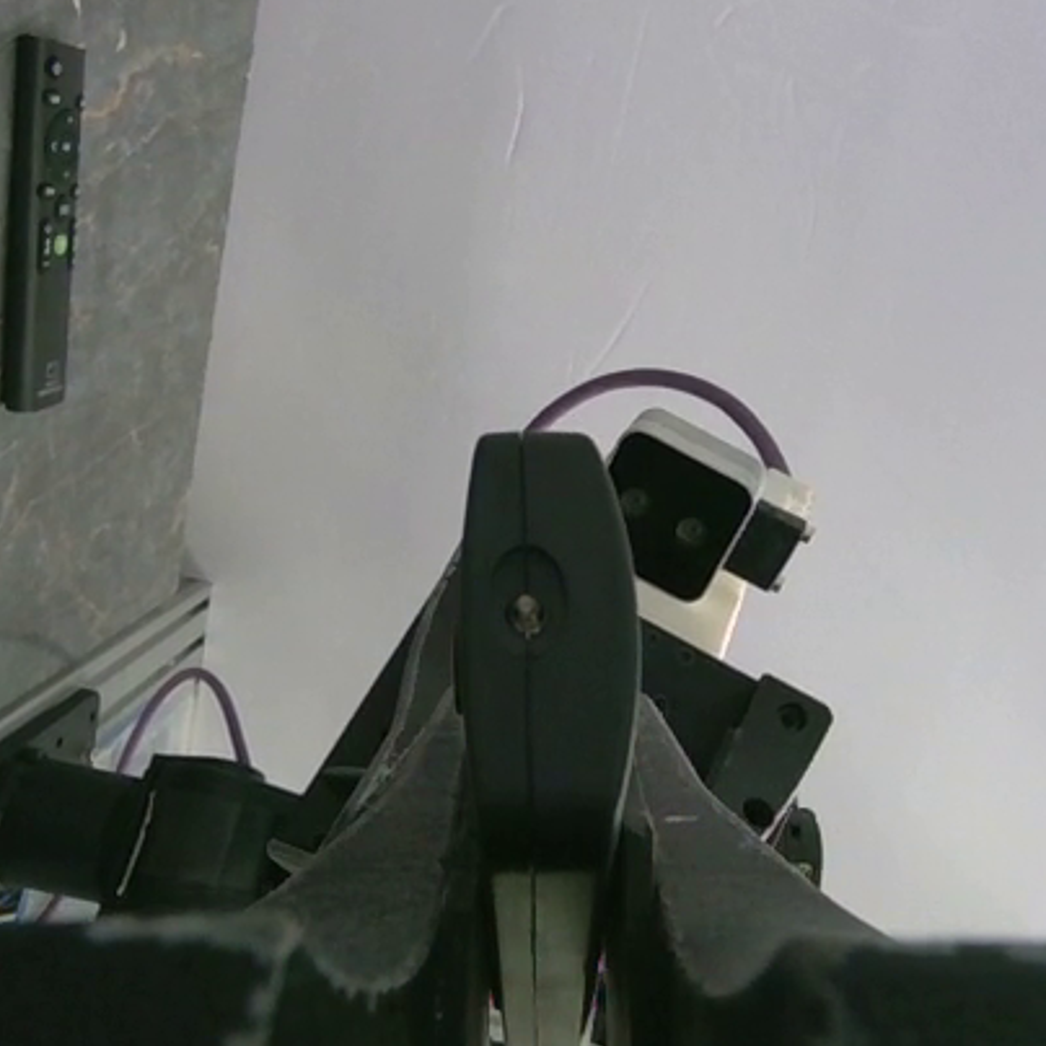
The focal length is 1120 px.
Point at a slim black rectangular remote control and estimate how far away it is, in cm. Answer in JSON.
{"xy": [53, 66], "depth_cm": 44.0}
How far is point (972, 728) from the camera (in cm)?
84.0
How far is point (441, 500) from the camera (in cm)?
81.4
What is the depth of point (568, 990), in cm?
10.8
